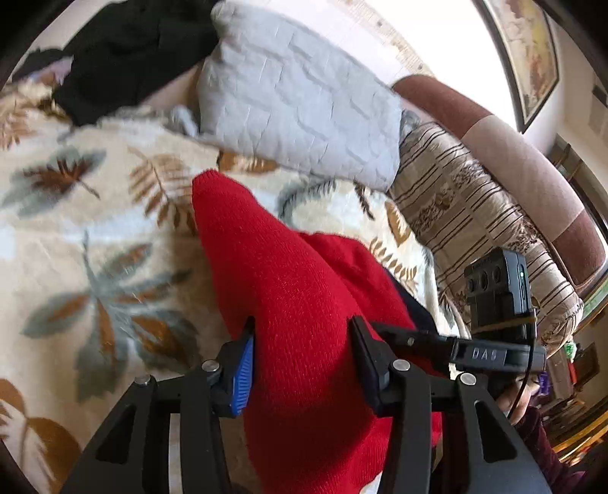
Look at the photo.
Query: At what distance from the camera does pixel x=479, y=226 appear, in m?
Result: 0.474
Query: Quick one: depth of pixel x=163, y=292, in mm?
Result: 173
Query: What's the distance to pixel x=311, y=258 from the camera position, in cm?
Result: 14.0
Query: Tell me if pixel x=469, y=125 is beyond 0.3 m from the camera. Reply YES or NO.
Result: YES.
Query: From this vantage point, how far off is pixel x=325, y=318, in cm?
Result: 10.8
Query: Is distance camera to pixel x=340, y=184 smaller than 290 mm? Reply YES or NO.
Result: NO.
